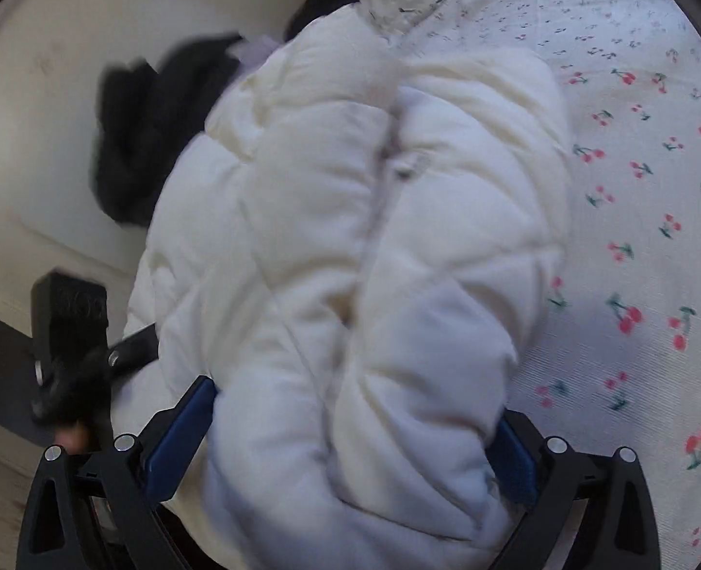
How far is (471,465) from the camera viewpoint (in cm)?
6.9

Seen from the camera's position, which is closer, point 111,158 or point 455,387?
point 455,387

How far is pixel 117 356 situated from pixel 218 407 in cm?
10.2

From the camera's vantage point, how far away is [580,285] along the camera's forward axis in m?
0.093

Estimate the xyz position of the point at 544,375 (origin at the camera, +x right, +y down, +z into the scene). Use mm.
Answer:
(72, 32, 90)

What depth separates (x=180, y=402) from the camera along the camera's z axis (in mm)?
84

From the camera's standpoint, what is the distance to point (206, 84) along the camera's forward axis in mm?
335

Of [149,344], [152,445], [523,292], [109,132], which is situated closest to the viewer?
[152,445]

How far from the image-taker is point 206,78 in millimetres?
329

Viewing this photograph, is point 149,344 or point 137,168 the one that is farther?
point 137,168

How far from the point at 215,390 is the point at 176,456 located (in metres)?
0.035

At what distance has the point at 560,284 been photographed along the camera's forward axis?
9.9 centimetres

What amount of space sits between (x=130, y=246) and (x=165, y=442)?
81.1 centimetres

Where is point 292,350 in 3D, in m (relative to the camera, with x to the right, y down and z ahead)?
(-0.019, 0.021, 0.093)

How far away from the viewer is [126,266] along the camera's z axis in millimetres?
655

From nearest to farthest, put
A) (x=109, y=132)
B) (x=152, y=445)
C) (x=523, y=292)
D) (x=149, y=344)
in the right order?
(x=152, y=445) < (x=523, y=292) < (x=149, y=344) < (x=109, y=132)

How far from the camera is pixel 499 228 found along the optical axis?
86 mm

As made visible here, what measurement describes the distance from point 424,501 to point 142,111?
20.55 inches

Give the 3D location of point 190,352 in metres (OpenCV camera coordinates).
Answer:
(-0.069, 0.029, 0.114)

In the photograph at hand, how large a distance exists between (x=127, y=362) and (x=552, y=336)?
0.217m

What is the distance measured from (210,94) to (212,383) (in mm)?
444

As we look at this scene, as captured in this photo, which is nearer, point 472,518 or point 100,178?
point 472,518

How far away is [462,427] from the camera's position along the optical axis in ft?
0.240
